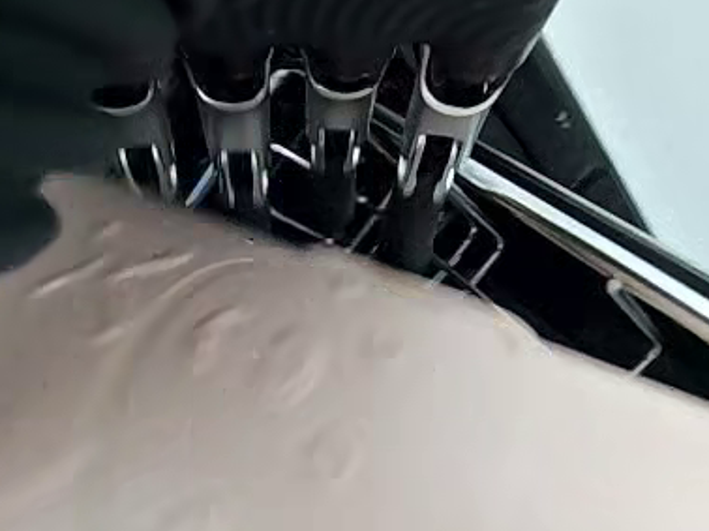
the depth at pixel (119, 421) in millimetres?
89 millimeters
Relative to the camera, is pixel (404, 10) farther off than pixel (332, 98)?
no
Would pixel (368, 91) be more than 50 millimeters from the camera in this shot?
yes
Does the camera see pixel (66, 212) from a shorter distance than pixel (14, 237)?
no
please estimate depth for pixel (186, 370)
Answer in millimetres.
96 millimeters
Measure the straight-line distance from pixel (368, 91) to pixel (332, 98). Answer in millimetres.
7 millimeters
What is the true 3D distance from pixel (119, 421) to pixel (186, 370) in millimetres?
13 millimeters
